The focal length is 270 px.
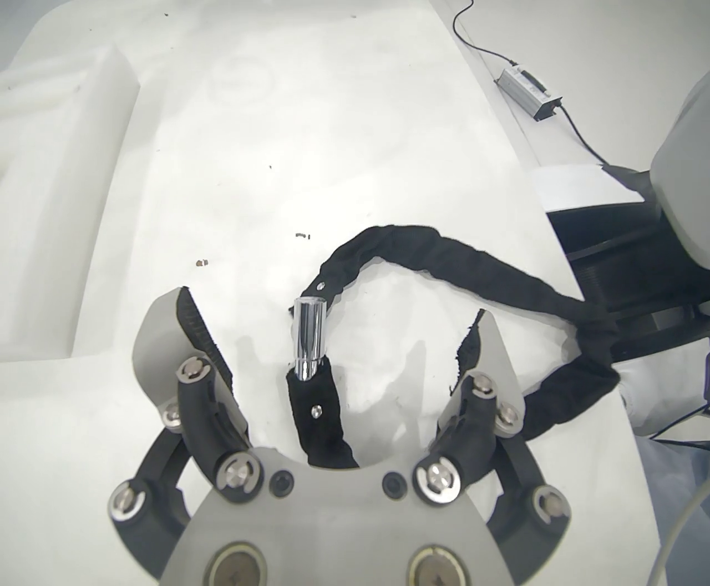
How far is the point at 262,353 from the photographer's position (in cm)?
18.2

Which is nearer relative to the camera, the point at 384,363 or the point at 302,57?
the point at 384,363

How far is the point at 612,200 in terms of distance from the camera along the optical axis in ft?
1.751

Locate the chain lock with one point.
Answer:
(471, 267)

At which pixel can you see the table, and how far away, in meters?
(332,110), 0.257 meters

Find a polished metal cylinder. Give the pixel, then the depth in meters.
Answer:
[309, 341], 0.151 meters

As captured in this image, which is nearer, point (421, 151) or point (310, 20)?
point (421, 151)

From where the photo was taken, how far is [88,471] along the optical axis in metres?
0.156

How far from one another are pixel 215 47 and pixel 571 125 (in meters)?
1.443

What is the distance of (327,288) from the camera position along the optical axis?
0.587 ft

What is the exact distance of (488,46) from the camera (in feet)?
3.992

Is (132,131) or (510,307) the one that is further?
(132,131)

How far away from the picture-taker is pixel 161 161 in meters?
0.236

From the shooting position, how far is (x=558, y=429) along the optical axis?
0.167 metres

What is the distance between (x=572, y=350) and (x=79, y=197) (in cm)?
40.3

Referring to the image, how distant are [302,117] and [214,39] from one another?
17.9 centimetres

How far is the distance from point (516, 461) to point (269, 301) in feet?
0.540

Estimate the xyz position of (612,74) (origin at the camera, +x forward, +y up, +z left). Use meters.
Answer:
(1.201, 1.165, -1.428)

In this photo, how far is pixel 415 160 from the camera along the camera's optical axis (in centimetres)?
23.8

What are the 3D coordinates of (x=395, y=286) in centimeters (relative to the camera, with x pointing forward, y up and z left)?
(19.8, 0.8, -4.2)
